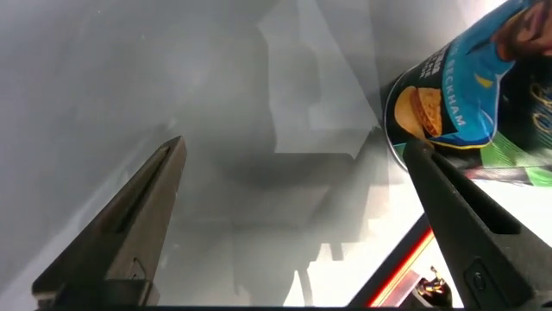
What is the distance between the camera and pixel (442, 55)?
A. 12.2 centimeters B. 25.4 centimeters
A
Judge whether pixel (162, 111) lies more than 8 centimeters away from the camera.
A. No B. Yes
B
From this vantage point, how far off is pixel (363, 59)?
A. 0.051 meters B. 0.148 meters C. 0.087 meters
B
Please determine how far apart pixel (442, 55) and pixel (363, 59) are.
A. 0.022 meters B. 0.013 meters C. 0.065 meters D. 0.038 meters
D
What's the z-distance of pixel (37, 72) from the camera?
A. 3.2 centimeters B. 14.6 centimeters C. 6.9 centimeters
B
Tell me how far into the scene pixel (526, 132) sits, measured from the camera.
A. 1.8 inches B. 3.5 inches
B
